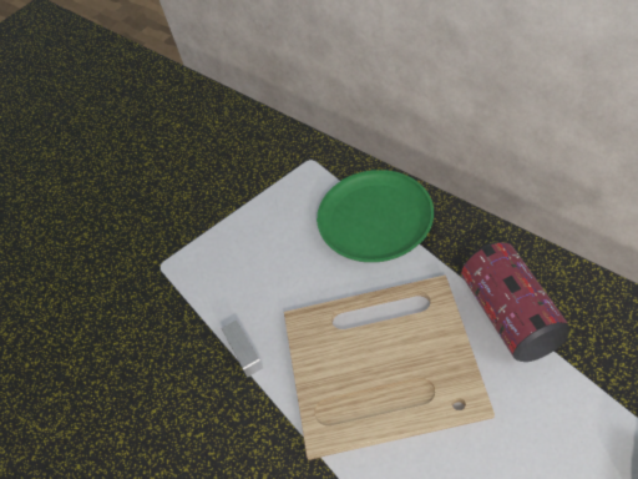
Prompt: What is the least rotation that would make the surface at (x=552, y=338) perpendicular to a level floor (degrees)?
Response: 0 deg

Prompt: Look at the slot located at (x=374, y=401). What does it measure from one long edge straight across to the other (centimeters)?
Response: 3.1 cm

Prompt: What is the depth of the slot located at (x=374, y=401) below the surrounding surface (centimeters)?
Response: 0.6 cm

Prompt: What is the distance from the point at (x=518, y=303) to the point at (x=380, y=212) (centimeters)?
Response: 24.2 cm

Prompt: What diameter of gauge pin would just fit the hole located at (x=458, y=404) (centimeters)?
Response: 1.4 cm

